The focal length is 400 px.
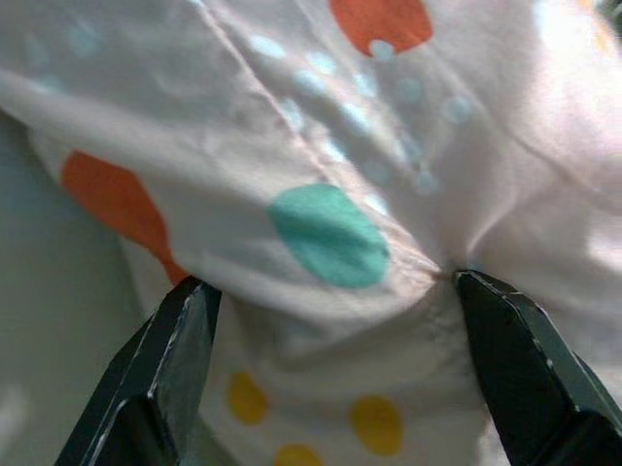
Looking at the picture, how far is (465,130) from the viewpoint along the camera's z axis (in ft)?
0.313

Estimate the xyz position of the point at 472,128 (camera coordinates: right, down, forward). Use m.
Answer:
(0.039, -0.025, 0.095)

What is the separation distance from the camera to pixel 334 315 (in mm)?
89

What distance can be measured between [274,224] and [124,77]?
0.048 metres

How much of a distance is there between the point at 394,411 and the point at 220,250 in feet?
0.193

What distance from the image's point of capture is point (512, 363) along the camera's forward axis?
0.270ft

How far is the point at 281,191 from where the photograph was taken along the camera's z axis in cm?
8.2

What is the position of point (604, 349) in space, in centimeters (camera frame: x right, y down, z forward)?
(7.6, 3.1, 10.3)

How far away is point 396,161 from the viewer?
0.095 metres

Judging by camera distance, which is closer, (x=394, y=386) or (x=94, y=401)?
(x=94, y=401)

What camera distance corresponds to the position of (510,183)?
0.317ft

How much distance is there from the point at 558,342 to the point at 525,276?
0.028 meters

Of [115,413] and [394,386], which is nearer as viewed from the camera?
[115,413]

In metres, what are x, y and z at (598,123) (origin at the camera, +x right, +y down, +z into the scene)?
(0.070, -0.027, 0.096)

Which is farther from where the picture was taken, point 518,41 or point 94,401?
point 518,41

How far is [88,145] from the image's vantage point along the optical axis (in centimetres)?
9.0

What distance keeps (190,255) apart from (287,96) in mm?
42

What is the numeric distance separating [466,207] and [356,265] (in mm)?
35

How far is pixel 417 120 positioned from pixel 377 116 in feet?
0.036

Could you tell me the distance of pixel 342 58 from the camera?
0.311 ft

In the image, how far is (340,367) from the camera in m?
0.098
